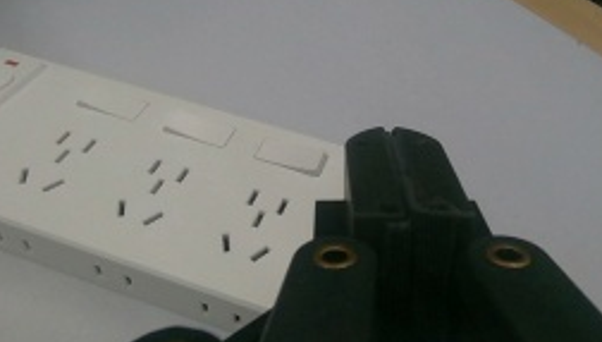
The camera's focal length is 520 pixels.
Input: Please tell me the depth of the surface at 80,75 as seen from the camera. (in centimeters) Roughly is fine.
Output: 26
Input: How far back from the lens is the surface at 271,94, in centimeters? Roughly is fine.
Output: 29
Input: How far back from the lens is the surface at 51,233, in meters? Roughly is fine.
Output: 0.20
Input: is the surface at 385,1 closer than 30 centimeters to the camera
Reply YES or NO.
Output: NO
